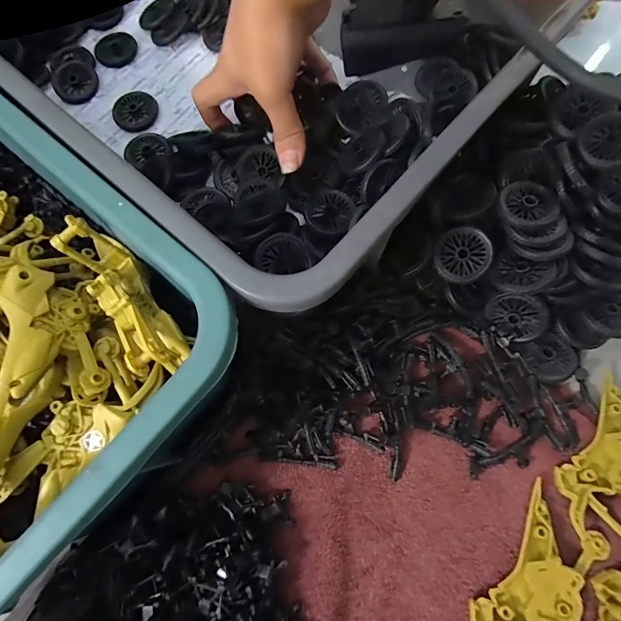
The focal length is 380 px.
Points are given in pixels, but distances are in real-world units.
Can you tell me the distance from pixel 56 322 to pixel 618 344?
35.8cm

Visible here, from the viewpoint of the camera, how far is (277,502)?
0.767 ft

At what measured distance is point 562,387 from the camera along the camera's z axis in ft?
0.85

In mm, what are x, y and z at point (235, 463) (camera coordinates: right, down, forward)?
(-48, 97, 243)

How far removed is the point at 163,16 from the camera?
13.93 inches

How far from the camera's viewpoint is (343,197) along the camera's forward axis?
274 mm

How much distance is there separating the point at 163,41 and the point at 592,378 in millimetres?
446

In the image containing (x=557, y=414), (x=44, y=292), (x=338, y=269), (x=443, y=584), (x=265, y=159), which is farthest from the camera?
(x=265, y=159)

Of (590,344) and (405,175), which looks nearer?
(405,175)

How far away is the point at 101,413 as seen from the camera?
0.20 m

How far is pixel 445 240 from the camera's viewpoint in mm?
263

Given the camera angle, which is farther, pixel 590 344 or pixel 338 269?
pixel 590 344

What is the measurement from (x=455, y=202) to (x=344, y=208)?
0.07 meters

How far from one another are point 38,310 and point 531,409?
0.30 m

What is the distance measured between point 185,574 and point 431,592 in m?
0.14

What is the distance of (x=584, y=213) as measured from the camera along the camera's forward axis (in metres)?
0.25

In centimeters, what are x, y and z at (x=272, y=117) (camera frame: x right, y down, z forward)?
(-2.5, -12.6, 24.9)

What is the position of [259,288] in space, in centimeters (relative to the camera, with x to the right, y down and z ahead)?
(-2.4, -1.0, 17.7)

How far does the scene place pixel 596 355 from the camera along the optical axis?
268 mm

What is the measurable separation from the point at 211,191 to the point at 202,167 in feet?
0.09

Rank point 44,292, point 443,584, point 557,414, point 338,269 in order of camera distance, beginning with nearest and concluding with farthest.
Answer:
point 338,269
point 44,292
point 443,584
point 557,414

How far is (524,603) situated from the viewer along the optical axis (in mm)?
215

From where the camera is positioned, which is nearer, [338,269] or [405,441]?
[338,269]
